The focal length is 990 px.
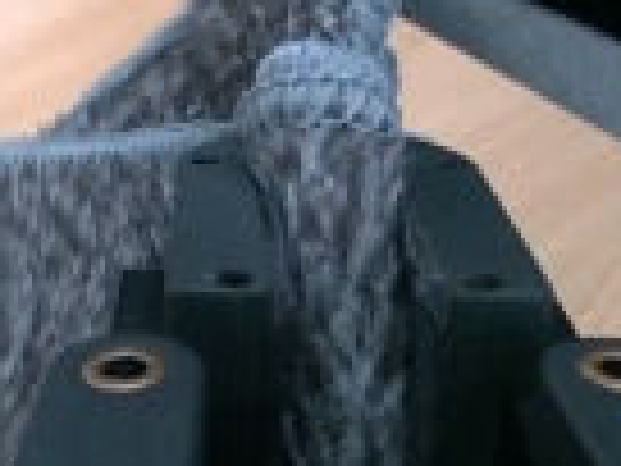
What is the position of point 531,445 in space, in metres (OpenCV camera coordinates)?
(0.017, 0.017, 0.079)

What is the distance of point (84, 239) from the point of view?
131 mm

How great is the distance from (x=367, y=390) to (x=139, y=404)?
2.7 centimetres

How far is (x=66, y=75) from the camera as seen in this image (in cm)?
42.5

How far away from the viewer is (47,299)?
4.99 inches

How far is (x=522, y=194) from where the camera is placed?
0.404 meters

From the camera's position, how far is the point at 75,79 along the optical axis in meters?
0.424

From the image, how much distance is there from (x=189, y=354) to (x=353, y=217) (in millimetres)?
27

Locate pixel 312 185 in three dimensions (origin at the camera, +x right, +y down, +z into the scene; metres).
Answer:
(0.000, -0.005, 0.100)

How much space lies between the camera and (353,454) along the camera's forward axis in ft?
0.295

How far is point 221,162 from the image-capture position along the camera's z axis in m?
0.112

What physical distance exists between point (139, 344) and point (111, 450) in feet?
0.045

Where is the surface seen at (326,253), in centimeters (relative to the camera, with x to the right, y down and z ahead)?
(0.1, 0.2, 9.7)

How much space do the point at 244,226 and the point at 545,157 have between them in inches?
13.63

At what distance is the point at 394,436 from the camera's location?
0.300 feet

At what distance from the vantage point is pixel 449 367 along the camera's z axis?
85mm
